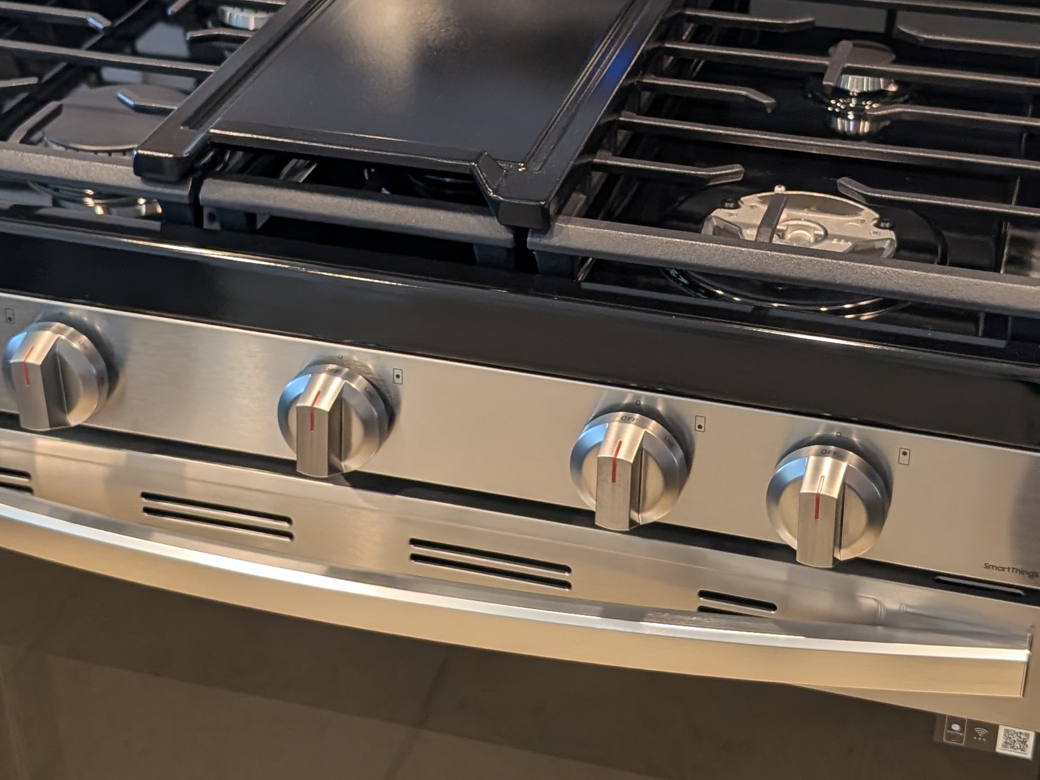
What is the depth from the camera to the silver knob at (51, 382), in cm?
101.7
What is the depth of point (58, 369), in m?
0.997
